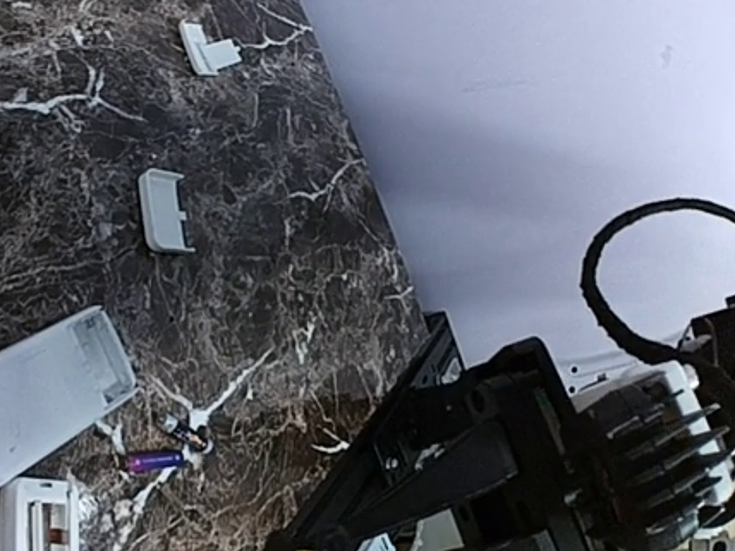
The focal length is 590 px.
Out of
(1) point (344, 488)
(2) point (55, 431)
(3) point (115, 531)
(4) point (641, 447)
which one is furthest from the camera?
(1) point (344, 488)

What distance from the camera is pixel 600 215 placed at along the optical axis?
69.6 centimetres

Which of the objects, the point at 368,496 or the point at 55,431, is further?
the point at 368,496

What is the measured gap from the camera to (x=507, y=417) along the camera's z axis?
17.7 centimetres

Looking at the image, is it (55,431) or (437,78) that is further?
(437,78)

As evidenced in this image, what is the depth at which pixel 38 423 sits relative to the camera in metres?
0.239

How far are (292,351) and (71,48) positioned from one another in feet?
0.935

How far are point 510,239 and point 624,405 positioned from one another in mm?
651

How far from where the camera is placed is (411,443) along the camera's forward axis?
0.586 metres

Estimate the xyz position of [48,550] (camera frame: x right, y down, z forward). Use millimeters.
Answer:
(-141, 129, 222)

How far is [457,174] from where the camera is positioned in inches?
29.30

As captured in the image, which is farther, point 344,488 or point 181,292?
point 344,488

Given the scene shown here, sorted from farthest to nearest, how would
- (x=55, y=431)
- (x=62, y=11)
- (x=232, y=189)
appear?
(x=232, y=189)
(x=62, y=11)
(x=55, y=431)

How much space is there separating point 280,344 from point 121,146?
196mm

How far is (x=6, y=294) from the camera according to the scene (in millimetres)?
257

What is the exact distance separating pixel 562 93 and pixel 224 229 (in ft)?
1.509

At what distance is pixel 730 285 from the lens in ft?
2.159

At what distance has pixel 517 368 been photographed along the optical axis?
190mm

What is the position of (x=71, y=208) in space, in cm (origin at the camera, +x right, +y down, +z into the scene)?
(-16.9, -3.7, 30.7)

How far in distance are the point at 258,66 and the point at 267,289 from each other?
228mm

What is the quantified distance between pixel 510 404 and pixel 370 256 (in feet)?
1.555

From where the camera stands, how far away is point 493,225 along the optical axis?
2.457 feet

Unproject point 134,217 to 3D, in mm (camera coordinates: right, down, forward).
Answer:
(-147, -36, 352)
